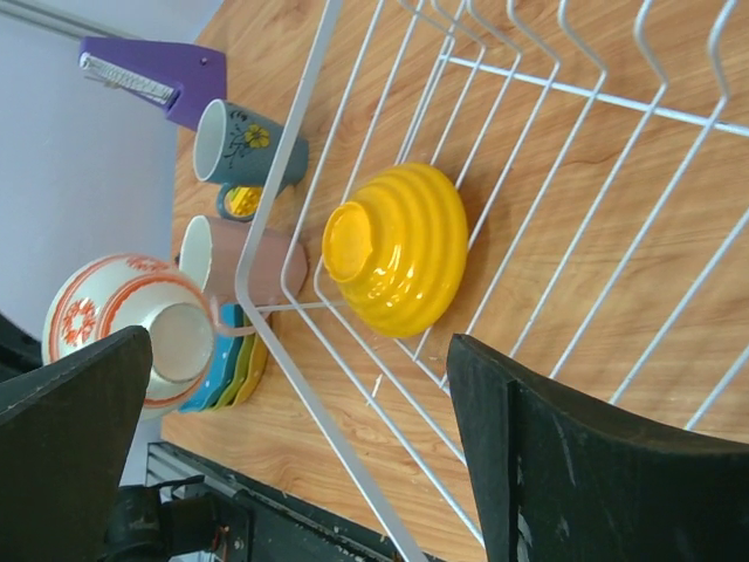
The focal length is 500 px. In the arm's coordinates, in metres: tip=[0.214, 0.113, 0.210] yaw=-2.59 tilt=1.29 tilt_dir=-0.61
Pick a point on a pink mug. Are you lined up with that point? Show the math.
Pink mug: pixel (213, 242)
Where the gripper would land if lowered straight down: (618, 355)
Gap right in the picture ≈ -0.280 m
Gap up in the picture ≈ 0.110 m
Picture right, in the arm's axes = (cos(yaw), sin(yaw)) = (cos(-2.59), sin(-2.59)) = (-0.852, -0.524)
Picture up, in the arm's axes = (-sin(yaw), cos(yaw)) = (0.524, -0.852)
Move = gap right * picture right + gap up * picture up = -0.280 * (-0.852, -0.524) + 0.110 * (0.524, -0.852) = (0.296, 0.053) m
Goal = tip + move = (0.214, 0.113) + (0.296, 0.053) = (0.510, 0.166) m
Length of the move = sqrt(0.296^2 + 0.053^2) = 0.301 m
Lined up (within 0.02 m)? 0.301 >= 0.02, so no
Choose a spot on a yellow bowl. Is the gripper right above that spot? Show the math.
Yellow bowl: pixel (396, 228)
Where the gripper would land if lowered straight down: (618, 355)
Gap right in the picture ≈ -0.095 m
Gap up in the picture ≈ 0.082 m
Picture right, in the arm's axes = (cos(yaw), sin(yaw)) = (cos(-2.59), sin(-2.59)) = (-0.852, -0.524)
Picture up, in the arm's axes = (-sin(yaw), cos(yaw)) = (0.524, -0.852)
Move = gap right * picture right + gap up * picture up = -0.095 * (-0.852, -0.524) + 0.082 * (0.524, -0.852) = (0.124, -0.020) m
Goal = tip + move = (0.214, 0.113) + (0.124, -0.020) = (0.338, 0.093) m
Length of the move = sqrt(0.124^2 + (-0.020)^2) = 0.126 m
Lined up (within 0.02 m)? 0.126 >= 0.02, so no
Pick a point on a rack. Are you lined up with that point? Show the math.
Rack: pixel (612, 122)
Where the gripper would land if lowered straight down: (618, 355)
Gap right in the picture ≈ 0.013 m
Gap up in the picture ≈ 0.127 m
Picture right, in the arm's axes = (cos(yaw), sin(yaw)) = (cos(-2.59), sin(-2.59)) = (-0.852, -0.524)
Picture up, in the arm's axes = (-sin(yaw), cos(yaw)) = (0.524, -0.852)
Move = gap right * picture right + gap up * picture up = 0.013 * (-0.852, -0.524) + 0.127 * (0.524, -0.852) = (0.055, -0.115) m
Goal = tip + move = (0.214, 0.113) + (0.055, -0.115) = (0.269, -0.002) m
Length of the move = sqrt(0.055^2 + (-0.115)^2) = 0.127 m
Lined up (within 0.02 m)? 0.127 >= 0.02, so no
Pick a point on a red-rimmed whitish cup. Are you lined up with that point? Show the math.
Red-rimmed whitish cup: pixel (126, 289)
Where the gripper would land if lowered straight down: (618, 355)
Gap right in the picture ≈ -0.172 m
Gap up in the picture ≈ 0.040 m
Picture right, in the arm's axes = (cos(yaw), sin(yaw)) = (cos(-2.59), sin(-2.59)) = (-0.852, -0.524)
Picture up, in the arm's axes = (-sin(yaw), cos(yaw)) = (0.524, -0.852)
Move = gap right * picture right + gap up * picture up = -0.172 * (-0.852, -0.524) + 0.040 * (0.524, -0.852) = (0.168, 0.056) m
Goal = tip + move = (0.214, 0.113) + (0.168, 0.056) = (0.382, 0.169) m
Length of the move = sqrt(0.168^2 + 0.056^2) = 0.177 m
Lined up (within 0.02 m)? 0.177 >= 0.02, so no
